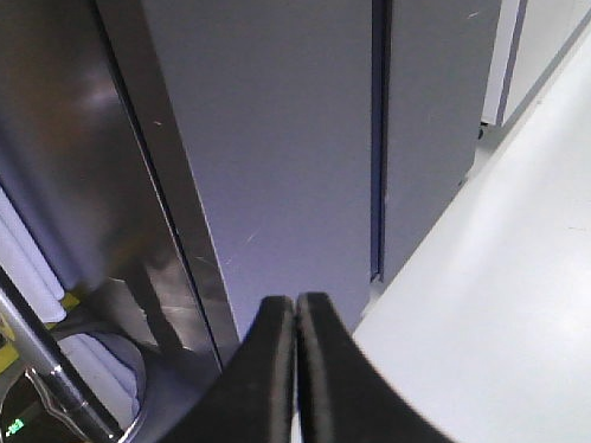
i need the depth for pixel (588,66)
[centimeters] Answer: 175.5 cm.
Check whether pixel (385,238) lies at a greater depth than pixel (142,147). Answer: Yes.
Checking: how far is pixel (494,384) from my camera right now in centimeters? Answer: 116.9 cm.
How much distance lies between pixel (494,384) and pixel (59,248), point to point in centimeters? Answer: 84.3 cm.
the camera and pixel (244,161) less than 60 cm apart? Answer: No.
